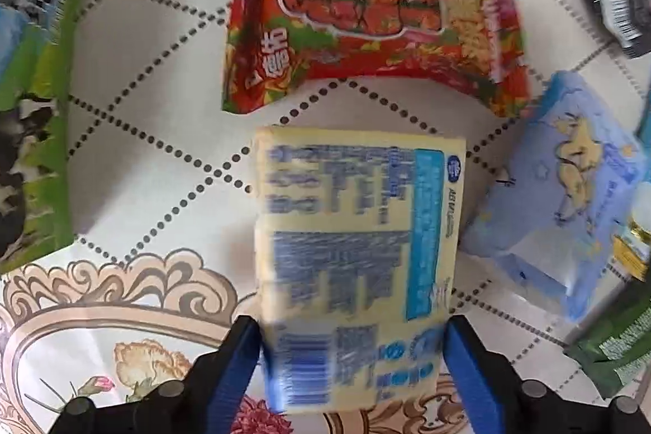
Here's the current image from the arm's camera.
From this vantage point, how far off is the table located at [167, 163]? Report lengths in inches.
Approximately 4.5 inches.
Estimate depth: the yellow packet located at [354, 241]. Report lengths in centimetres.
Approximately 8.6 centimetres.
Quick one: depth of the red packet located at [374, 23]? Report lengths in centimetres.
Approximately 9.0 centimetres.
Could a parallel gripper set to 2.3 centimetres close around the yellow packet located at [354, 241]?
No.
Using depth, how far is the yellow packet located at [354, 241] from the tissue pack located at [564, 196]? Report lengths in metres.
Approximately 0.082 metres.
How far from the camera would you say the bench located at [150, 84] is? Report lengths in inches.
Approximately 4.2 inches.
